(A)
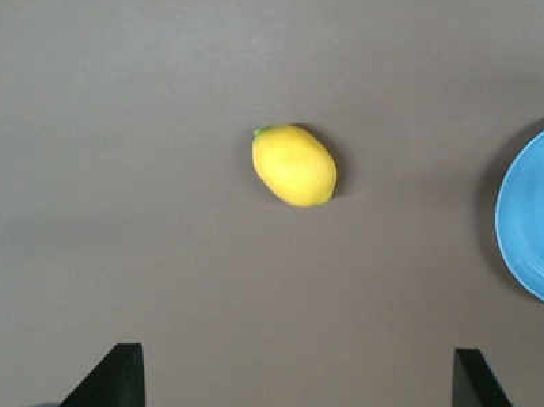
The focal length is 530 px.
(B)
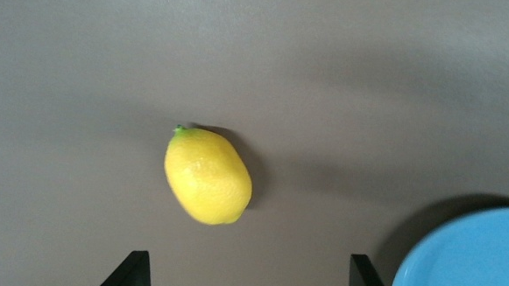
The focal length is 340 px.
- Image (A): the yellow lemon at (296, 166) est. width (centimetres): 7.6
